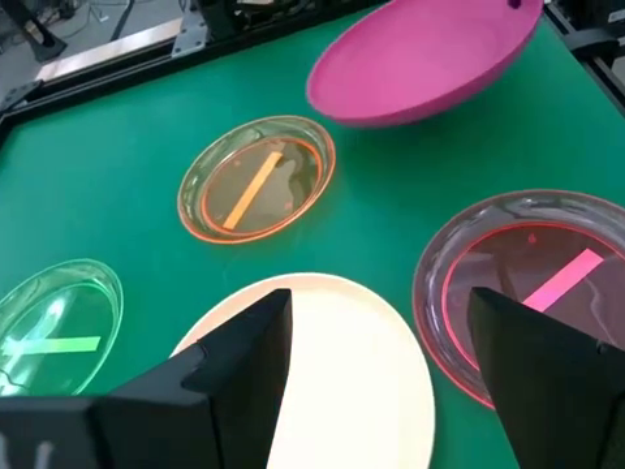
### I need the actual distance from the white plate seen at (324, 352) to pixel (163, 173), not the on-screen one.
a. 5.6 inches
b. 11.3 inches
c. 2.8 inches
b

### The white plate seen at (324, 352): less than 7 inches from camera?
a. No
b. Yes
a

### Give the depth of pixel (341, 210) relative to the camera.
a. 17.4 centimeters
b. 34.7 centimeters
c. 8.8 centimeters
b

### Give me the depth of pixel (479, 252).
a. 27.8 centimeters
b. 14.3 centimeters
a

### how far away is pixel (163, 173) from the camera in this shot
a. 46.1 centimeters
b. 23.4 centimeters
a

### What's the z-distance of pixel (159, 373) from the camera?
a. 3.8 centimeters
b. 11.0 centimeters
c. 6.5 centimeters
c

